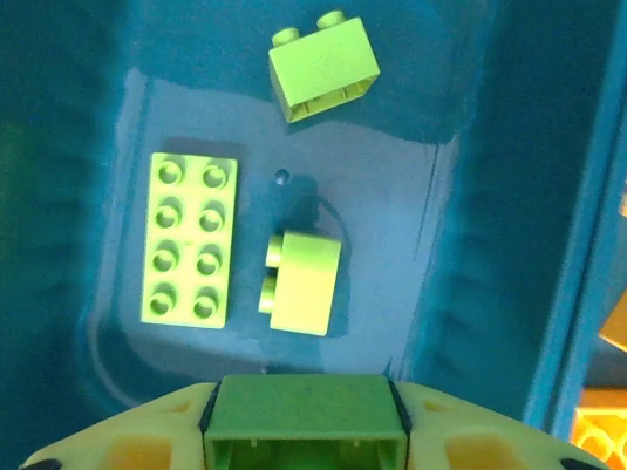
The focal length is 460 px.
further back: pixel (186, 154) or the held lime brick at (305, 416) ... pixel (186, 154)
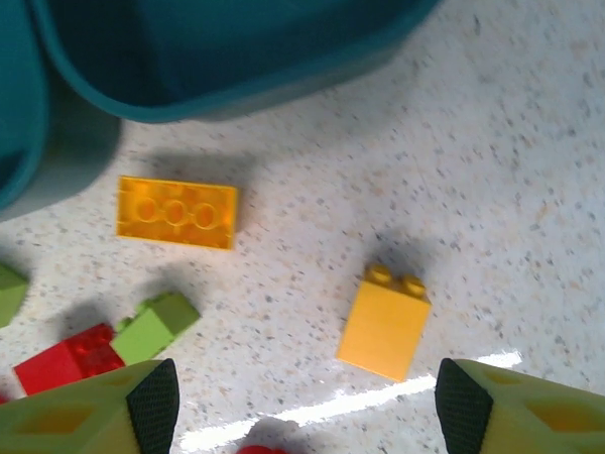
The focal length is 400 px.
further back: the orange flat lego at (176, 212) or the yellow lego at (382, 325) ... the orange flat lego
